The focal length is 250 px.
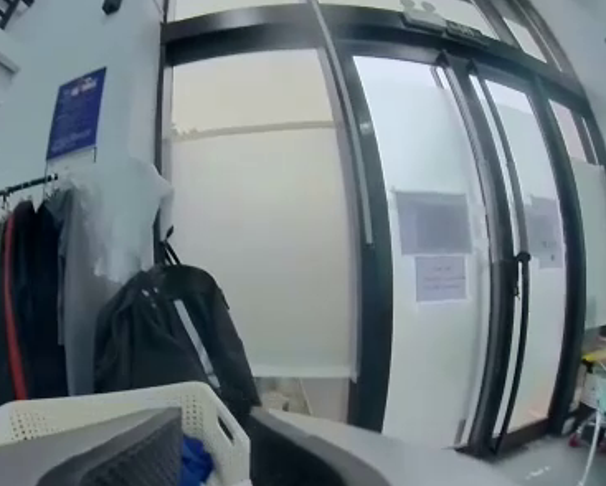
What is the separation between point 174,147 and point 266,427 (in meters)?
1.389

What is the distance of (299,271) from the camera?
1.147m

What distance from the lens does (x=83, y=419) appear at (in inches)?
8.91

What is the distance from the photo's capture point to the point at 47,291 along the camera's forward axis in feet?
1.305

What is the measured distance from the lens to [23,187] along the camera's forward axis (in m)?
0.551

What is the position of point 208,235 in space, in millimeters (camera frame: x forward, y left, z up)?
(1111, 430, 44)

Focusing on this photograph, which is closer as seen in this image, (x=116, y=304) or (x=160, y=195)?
(x=116, y=304)

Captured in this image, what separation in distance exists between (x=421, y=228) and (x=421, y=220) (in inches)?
1.56

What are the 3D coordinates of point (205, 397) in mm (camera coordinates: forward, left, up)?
(336, 147, -254)

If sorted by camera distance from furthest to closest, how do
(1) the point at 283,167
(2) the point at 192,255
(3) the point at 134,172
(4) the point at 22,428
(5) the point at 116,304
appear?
1. (1) the point at 283,167
2. (2) the point at 192,255
3. (3) the point at 134,172
4. (5) the point at 116,304
5. (4) the point at 22,428

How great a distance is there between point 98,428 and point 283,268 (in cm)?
109.3

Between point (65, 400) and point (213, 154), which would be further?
point (213, 154)

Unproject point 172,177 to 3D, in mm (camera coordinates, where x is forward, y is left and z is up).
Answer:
(1139, 629, 354)

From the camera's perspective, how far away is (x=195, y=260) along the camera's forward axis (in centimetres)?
108.4

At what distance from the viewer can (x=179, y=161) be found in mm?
1160

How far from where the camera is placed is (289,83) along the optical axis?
1.330m

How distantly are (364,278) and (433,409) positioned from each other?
0.821 m

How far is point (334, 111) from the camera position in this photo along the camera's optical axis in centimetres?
130.1

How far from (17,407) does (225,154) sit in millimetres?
1250

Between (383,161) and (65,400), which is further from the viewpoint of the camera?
(383,161)

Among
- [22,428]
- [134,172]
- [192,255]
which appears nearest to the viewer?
[22,428]

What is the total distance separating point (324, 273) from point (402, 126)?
87.3 cm

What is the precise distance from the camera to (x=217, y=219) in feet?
3.705
